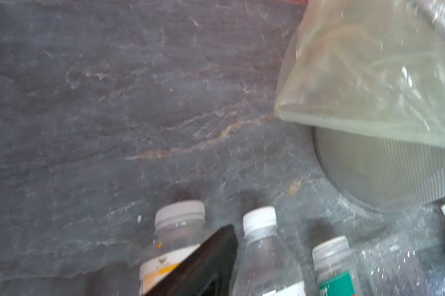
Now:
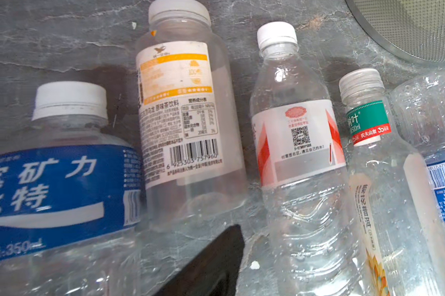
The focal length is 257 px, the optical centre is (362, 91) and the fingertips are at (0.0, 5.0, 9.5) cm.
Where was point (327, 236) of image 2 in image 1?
out of view
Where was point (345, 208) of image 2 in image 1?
out of view
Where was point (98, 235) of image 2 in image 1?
out of view
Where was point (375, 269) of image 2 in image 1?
out of view
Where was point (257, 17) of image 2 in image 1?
[244, 192]
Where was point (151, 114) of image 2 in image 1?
out of view
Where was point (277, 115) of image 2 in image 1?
out of view
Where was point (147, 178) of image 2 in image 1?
out of view
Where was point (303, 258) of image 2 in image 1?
out of view
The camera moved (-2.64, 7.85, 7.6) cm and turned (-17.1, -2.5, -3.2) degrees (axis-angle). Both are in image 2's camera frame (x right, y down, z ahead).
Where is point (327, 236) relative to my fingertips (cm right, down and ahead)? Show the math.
Same point in image 1: out of view, so can't triangulate
Depth by eye ≈ 17.0 cm
Right of the camera ≈ -2.3 cm
Down from the camera ≈ 9.0 cm
Offset = (right, down, depth) - fingertips = (-2.3, 9.0, 17.0) - (0.0, 5.0, 9.5) = (-2.3, 4.0, 7.5) cm
Between the fingers? no
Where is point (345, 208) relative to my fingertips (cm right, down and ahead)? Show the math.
Same point in image 1: out of view, so can't triangulate
Depth by eye ≈ 18.1 cm
Right of the camera ≈ -1.2 cm
Down from the camera ≈ 7.7 cm
Offset = (right, down, depth) - fingertips = (-1.2, 7.7, 18.1) - (0.0, 5.0, 9.5) = (-1.2, 2.7, 8.6) cm
Between the fingers? no
